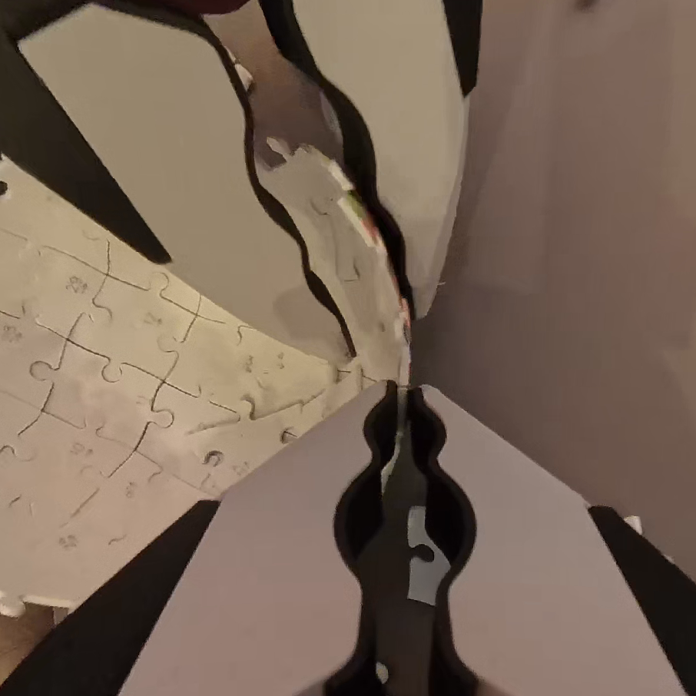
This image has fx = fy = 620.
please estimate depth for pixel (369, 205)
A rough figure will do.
14 cm

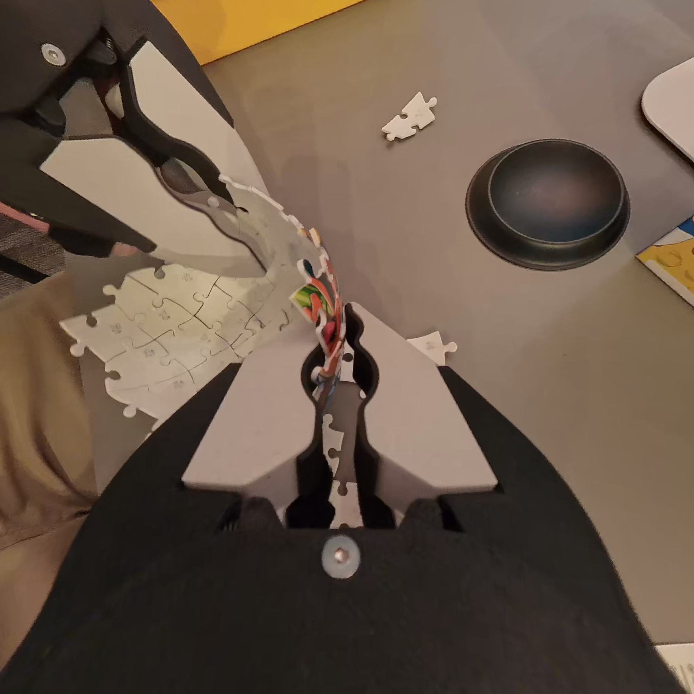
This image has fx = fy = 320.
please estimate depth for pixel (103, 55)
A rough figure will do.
11 cm

